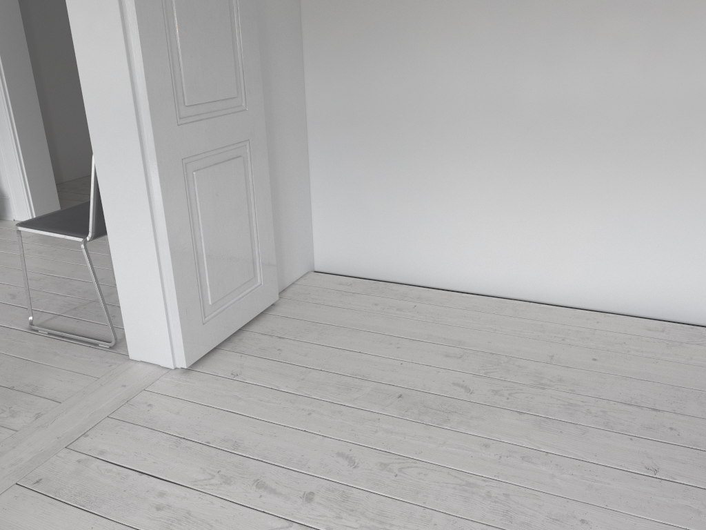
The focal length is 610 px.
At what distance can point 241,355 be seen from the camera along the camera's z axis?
237 centimetres

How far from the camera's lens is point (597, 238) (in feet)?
8.54

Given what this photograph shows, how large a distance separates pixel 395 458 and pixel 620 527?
1.99ft

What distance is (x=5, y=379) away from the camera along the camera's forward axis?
225cm

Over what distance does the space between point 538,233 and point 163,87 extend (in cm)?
167

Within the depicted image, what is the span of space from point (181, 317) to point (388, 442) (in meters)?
0.86

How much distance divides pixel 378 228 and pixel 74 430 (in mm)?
1632

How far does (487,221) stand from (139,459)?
1754mm

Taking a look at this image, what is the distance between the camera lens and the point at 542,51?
2.45 metres

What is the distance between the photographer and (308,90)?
9.58 feet

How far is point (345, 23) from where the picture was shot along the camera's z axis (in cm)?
274

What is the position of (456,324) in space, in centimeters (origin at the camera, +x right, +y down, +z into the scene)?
(44, 26, 256)

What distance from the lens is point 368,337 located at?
2.48 m

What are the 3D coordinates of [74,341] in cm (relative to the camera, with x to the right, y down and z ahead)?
(-114, 33, 252)

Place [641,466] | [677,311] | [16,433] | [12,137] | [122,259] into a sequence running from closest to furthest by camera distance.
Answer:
1. [641,466]
2. [16,433]
3. [122,259]
4. [677,311]
5. [12,137]

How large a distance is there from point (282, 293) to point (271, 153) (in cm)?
66

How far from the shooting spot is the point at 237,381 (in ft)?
7.19

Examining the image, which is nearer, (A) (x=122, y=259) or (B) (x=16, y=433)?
(B) (x=16, y=433)

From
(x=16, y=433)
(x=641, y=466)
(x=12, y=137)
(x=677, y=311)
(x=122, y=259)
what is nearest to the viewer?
(x=641, y=466)

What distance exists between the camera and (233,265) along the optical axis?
244 cm

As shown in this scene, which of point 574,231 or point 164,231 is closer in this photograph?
point 164,231

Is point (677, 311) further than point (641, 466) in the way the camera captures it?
Yes

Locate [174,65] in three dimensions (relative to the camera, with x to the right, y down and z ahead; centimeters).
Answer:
(-59, -65, 200)
